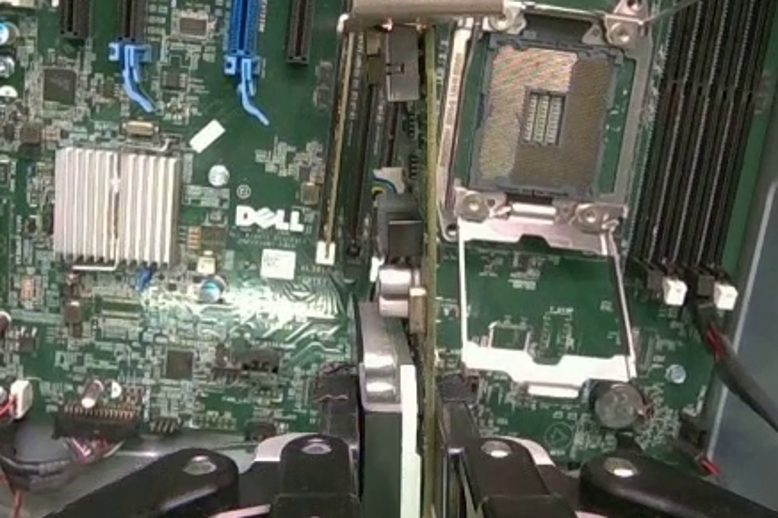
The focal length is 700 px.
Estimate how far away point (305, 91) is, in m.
0.264
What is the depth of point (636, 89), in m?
0.268
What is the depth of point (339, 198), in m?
0.265
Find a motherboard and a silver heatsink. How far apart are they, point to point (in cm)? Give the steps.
Motherboard: pixel (234, 162), depth ≈ 26.8 cm
Silver heatsink: pixel (114, 198), depth ≈ 26.3 cm
Difference across the image ≈ 4.6 cm
Depth difference = 26.8 − 26.3 = 0.5 cm
Distance = √(difference across the image² + depth difference²) = √(4.6² + 0.5²) = 4.6 cm
